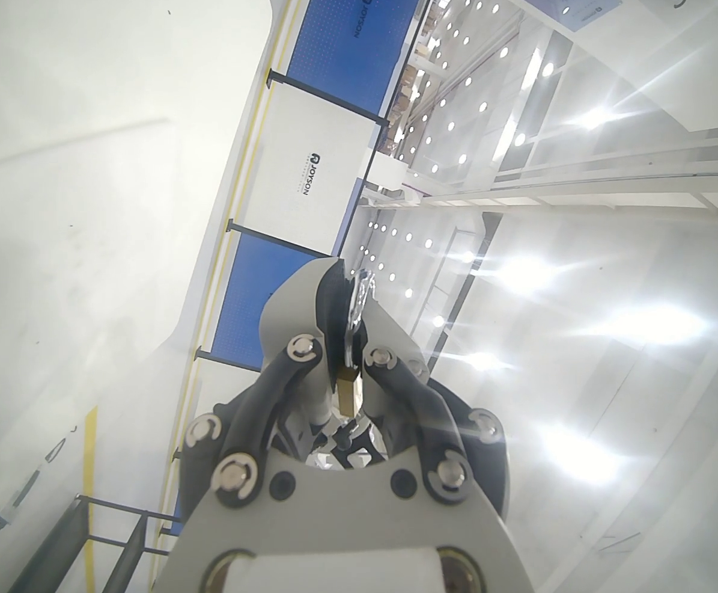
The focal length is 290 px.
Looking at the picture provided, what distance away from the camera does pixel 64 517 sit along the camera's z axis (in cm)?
141.9

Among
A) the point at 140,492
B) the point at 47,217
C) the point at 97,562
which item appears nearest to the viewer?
the point at 47,217

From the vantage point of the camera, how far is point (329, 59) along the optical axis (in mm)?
2483

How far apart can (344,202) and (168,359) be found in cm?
223.6

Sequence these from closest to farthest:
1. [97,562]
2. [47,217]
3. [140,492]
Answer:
[47,217] < [97,562] < [140,492]

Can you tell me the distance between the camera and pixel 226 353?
3.411 m

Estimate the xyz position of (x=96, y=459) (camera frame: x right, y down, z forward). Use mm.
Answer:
(-1615, 1004, 1649)

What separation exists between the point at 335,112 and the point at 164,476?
4.521 meters

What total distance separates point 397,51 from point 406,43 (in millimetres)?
110

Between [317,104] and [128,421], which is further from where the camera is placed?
[317,104]

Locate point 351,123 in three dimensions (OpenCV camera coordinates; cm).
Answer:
(-6.8, -165.7, 268.2)

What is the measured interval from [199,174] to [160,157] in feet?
0.390

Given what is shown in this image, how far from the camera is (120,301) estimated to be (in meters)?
0.320

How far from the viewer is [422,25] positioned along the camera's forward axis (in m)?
2.486

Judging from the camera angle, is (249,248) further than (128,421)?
Yes

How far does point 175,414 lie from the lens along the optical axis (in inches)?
125.76

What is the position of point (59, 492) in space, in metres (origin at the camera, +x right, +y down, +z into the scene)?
(-1.551, 1.017, 1.330)

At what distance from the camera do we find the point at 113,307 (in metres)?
0.311

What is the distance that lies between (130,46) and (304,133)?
9.406ft

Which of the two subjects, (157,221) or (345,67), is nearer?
(157,221)

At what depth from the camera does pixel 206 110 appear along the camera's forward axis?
35.2cm

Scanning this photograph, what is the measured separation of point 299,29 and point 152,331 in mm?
3114

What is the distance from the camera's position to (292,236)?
9.896 ft
